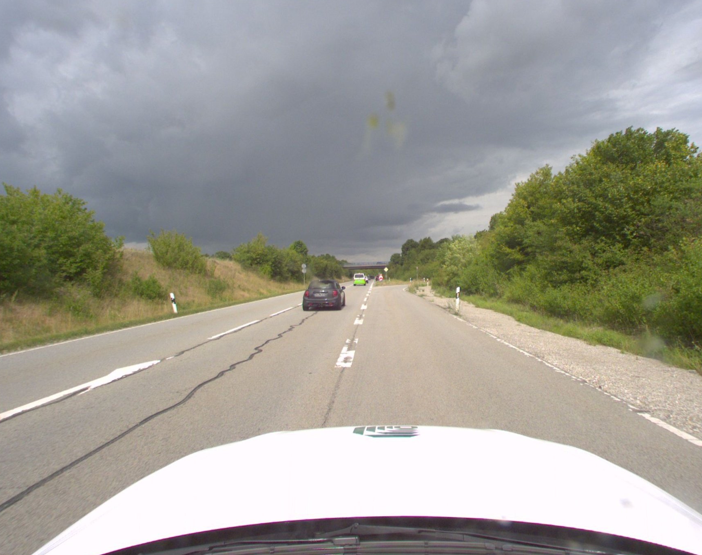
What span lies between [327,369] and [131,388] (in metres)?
2.76

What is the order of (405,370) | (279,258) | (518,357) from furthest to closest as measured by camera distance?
(279,258), (518,357), (405,370)

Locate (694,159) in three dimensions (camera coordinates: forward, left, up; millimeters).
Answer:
(12373, -11525, 3886)

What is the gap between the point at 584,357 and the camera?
7.12 m

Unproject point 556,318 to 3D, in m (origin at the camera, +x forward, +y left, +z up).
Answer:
(12.71, -6.88, -1.34)

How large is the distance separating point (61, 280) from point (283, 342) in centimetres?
1564

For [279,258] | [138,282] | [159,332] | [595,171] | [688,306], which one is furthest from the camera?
[279,258]

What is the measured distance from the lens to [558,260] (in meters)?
15.4

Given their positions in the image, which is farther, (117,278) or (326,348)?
(117,278)

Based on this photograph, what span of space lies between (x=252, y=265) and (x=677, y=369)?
50.4 m

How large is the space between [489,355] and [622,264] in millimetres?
8044

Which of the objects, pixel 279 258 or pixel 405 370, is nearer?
pixel 405 370

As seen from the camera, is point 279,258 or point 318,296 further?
point 279,258

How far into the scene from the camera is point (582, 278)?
14.5 metres

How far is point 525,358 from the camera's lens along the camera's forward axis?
674 cm

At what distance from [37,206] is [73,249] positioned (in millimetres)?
3068

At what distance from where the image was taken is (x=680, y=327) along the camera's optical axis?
8.03 meters

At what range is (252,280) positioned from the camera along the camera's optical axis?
43588 mm

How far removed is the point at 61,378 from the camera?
6.59 metres

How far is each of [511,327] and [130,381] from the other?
947 centimetres

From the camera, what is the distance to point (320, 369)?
21.1 feet

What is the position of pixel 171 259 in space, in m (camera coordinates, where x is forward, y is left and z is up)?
(30.58, 13.21, 1.31)

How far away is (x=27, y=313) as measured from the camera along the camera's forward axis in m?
15.0
